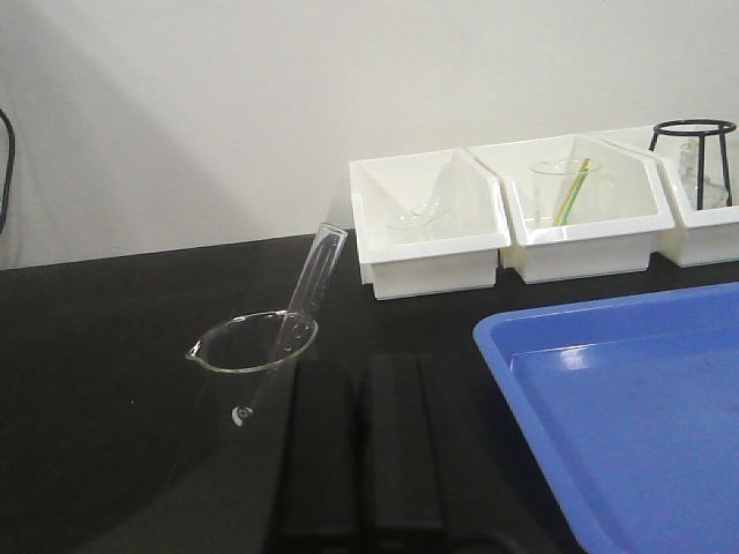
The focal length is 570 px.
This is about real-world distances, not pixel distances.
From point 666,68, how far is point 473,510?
0.87 m

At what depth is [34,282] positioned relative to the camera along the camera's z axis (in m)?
0.80

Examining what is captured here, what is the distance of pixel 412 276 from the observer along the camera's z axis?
0.59 metres

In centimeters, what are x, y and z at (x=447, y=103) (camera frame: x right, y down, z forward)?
(13.5, -21.2, 79.0)

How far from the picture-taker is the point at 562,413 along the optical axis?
39.7 cm

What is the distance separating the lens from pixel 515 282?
60.6cm

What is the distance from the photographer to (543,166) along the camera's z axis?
751 mm

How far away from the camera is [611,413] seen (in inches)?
15.35

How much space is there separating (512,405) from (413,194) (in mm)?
446

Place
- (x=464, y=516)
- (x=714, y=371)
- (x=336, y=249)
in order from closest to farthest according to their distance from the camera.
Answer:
(x=464, y=516)
(x=336, y=249)
(x=714, y=371)

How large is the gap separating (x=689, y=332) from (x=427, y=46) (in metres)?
0.49

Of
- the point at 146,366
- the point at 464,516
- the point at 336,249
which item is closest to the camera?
the point at 464,516

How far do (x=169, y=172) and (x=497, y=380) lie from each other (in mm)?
603

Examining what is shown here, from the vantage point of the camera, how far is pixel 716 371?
1.373 ft

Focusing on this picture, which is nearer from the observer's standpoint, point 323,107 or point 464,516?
point 464,516

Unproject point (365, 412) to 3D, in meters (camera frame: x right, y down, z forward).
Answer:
(0.002, 0.026, 0.094)

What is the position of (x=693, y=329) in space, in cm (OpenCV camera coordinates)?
(28.1, 6.0, 46.6)

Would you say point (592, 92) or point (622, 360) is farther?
point (592, 92)

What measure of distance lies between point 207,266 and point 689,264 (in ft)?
1.90

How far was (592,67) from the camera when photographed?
0.78 metres

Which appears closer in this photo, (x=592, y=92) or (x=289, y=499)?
(x=289, y=499)

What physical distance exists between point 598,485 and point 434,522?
0.31m

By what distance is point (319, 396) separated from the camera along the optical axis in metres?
0.10
